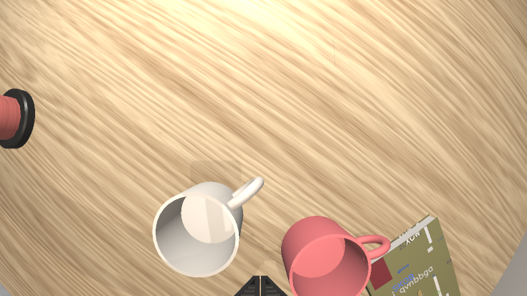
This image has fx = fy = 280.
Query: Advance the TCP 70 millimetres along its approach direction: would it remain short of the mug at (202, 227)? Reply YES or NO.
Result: YES
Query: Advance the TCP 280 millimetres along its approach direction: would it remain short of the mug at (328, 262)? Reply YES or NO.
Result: NO
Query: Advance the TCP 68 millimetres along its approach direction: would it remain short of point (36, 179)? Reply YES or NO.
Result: YES
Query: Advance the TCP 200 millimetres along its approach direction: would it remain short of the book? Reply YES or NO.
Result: NO
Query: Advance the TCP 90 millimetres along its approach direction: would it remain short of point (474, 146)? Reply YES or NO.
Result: YES
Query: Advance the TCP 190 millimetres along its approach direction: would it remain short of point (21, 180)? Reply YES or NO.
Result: NO
